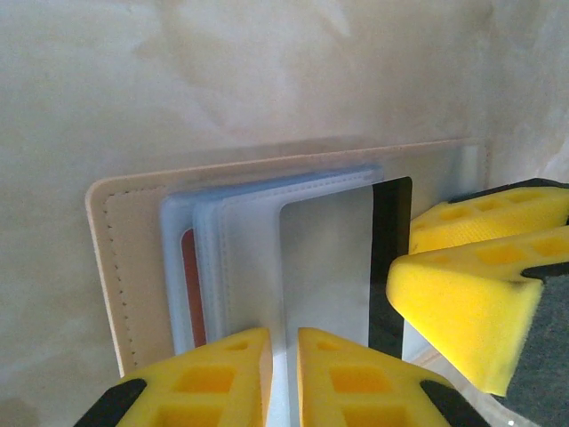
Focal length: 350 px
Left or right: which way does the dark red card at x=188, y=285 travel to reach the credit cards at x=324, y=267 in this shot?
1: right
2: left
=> 1
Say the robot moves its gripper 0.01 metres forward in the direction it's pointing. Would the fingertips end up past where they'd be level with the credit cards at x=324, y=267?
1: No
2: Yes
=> 1
